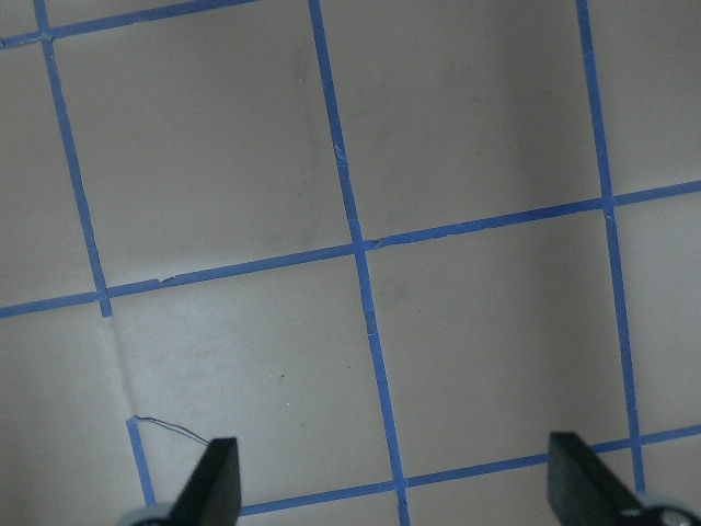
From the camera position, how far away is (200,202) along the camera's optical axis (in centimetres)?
47.4

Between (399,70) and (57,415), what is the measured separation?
18.22 inches

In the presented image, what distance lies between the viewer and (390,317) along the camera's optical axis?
0.488 metres

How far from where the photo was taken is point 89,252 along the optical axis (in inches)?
18.78

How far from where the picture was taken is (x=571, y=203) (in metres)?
0.478

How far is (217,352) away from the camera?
49.0 centimetres

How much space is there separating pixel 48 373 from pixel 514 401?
17.80 inches

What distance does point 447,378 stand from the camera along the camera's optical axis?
0.496 metres

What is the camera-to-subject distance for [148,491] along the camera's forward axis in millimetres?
504

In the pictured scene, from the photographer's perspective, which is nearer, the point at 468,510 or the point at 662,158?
the point at 662,158

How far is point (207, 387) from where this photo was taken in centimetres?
49.4

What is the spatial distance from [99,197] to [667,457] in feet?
1.994

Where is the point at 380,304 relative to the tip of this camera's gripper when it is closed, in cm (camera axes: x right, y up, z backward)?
(1.5, 1.8, -32.7)

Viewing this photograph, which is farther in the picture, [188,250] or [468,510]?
[468,510]

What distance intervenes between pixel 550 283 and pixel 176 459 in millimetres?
402

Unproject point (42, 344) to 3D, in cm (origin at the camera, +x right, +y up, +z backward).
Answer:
(-29.7, -7.8, -48.6)

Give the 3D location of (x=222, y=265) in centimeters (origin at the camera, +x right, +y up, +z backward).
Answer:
(-12.2, -0.3, -48.1)

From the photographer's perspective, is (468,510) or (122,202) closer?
(122,202)

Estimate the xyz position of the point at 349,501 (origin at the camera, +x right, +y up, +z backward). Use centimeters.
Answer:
(-0.3, -23.8, -50.9)

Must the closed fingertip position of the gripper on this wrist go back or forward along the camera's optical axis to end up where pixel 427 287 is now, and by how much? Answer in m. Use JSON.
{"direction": "forward", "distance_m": 0.326}

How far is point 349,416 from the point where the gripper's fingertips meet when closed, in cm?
35.1

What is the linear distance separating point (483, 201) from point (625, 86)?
166mm

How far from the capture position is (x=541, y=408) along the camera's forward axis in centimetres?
50.0

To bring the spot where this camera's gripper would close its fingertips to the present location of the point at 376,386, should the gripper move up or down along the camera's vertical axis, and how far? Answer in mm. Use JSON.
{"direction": "down", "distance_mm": 62}

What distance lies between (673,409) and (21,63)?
0.699m
